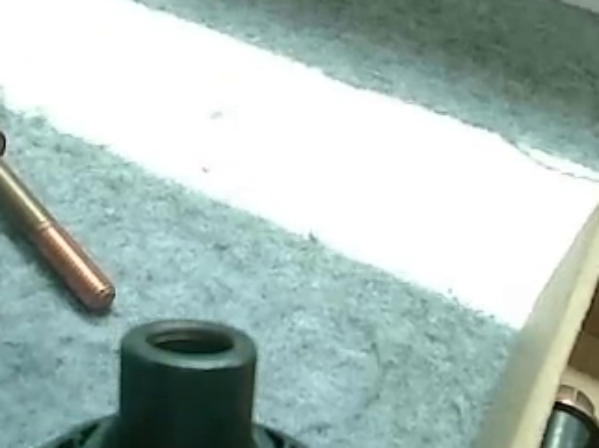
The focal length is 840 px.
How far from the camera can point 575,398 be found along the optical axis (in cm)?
22.0

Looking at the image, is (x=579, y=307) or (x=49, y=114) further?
(x=49, y=114)

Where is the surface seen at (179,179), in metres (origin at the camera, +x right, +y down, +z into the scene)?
(-0.040, -0.015, 0.278)

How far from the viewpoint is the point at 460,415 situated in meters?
0.234

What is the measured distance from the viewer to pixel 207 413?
0.111 metres

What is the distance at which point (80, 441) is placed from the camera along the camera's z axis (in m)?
0.112

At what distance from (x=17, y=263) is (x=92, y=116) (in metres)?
0.074

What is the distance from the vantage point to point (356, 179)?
298 mm

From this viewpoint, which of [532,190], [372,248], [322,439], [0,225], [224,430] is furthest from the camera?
[532,190]

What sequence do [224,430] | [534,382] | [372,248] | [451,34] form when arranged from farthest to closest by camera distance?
[451,34]
[372,248]
[534,382]
[224,430]

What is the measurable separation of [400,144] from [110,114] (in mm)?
107

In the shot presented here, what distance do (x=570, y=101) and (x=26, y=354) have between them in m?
0.250

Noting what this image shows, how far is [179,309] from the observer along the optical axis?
0.238 m

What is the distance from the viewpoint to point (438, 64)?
0.363m

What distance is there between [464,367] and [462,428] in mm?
22

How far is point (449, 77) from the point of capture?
1.171 feet

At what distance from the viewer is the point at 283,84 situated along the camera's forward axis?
32.9 cm

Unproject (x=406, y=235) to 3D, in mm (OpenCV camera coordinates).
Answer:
(35, 4, 283)

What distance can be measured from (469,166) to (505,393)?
11.7cm

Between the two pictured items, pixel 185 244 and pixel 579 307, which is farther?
pixel 185 244

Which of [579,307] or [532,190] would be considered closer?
[579,307]

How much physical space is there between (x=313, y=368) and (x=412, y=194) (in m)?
0.089

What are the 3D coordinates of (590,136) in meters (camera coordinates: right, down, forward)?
(0.114, -0.034, 0.347)
